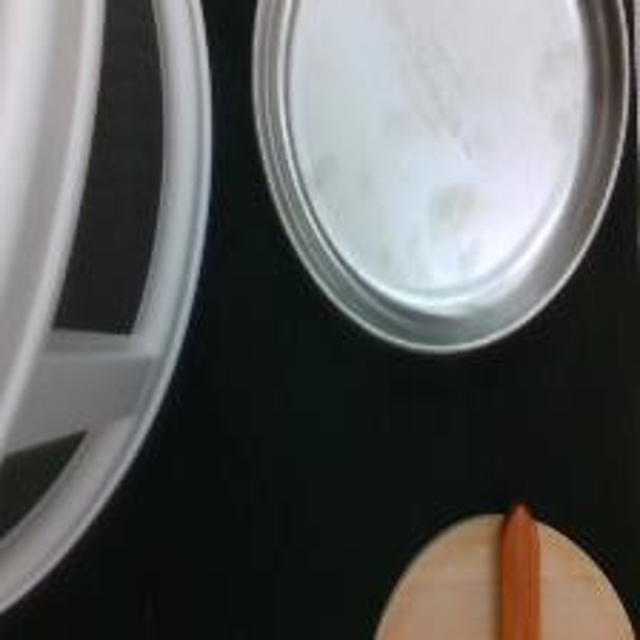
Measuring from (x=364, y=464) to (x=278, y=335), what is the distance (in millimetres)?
56

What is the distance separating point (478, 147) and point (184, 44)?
135 millimetres

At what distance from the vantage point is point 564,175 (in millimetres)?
322

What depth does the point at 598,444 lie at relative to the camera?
0.321 m

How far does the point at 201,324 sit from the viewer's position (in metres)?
0.323

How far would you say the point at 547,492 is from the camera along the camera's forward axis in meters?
0.321

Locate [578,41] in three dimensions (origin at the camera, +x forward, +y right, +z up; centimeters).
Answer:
(32.4, 11.4, 8.5)

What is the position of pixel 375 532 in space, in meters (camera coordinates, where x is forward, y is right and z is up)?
(0.320, 0.021, -0.064)

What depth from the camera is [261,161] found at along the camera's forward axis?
1.060 feet

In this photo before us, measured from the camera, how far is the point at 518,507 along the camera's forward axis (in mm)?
317

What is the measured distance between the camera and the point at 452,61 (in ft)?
1.063

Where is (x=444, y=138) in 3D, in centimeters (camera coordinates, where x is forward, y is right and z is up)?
(32.3, 5.2, 5.6)

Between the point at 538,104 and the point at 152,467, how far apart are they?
0.208 metres

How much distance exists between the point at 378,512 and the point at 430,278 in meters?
0.075

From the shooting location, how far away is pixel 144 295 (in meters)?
0.312

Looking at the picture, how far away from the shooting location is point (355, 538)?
0.320 metres

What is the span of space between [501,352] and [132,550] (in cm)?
17.8

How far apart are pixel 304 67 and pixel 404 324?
0.091m
